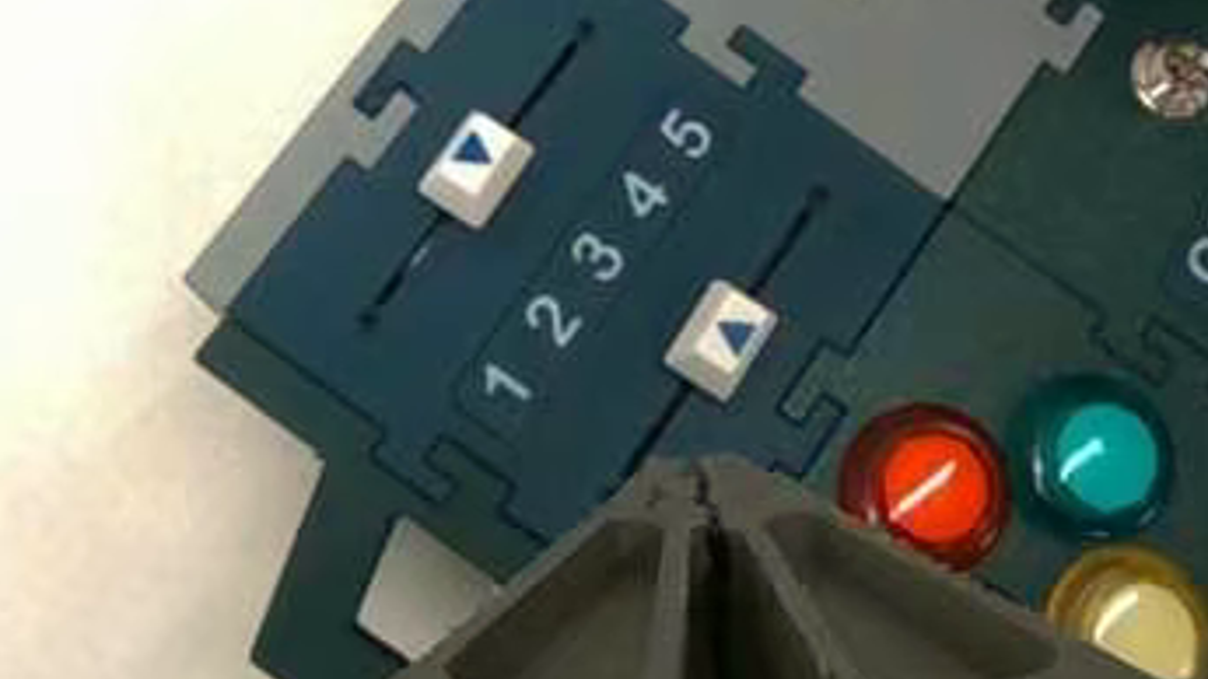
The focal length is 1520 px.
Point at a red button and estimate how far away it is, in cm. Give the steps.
Pixel: (929, 484)
Endpoints: (853, 438), (1009, 516)
Size in the image = sqrt((1009 - 853)^2 + (516 - 438)^2) = 174 px
Real size ≈ 3.3 cm
Depth = focal length * real size / size in the image = 1520 * 3.3 / 174 = 28.8 cm
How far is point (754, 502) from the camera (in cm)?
12.3
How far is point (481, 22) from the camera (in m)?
0.30
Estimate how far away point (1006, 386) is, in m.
0.29
